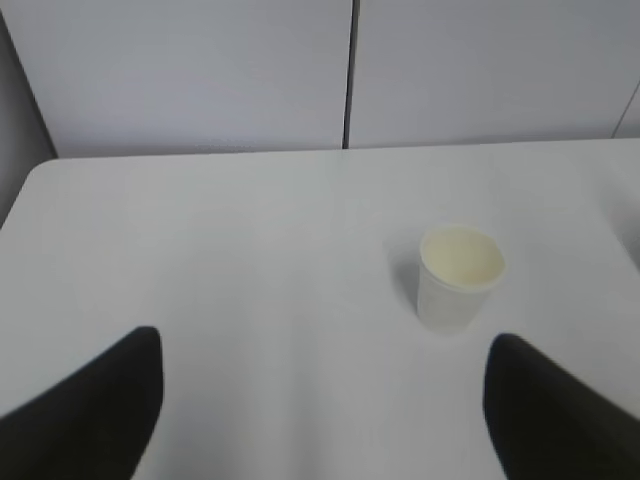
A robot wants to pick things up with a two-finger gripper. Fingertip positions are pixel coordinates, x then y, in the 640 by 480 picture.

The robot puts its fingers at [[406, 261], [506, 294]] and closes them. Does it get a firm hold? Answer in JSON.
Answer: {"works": true}

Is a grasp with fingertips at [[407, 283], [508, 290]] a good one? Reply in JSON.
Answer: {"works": true}

